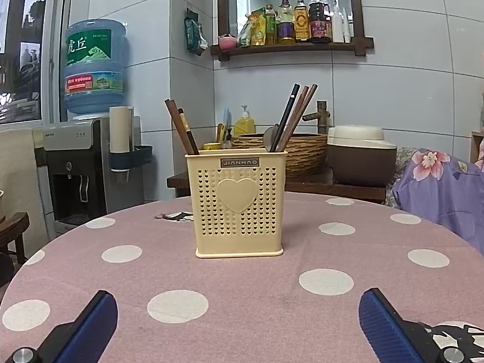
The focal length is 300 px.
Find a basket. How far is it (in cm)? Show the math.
Location: (236, 188)
Endpoints: (236, 152), (239, 256)
Apparent size = √((239 - 236)² + (256 - 152)²) = 104 px
True size ≈ 15.7 cm
Depth = focal length × true size / apparent size = 300 × 15.7 / 104 = 45.3 cm
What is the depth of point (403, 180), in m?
0.86
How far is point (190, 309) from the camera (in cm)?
32.6
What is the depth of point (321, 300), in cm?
33.1
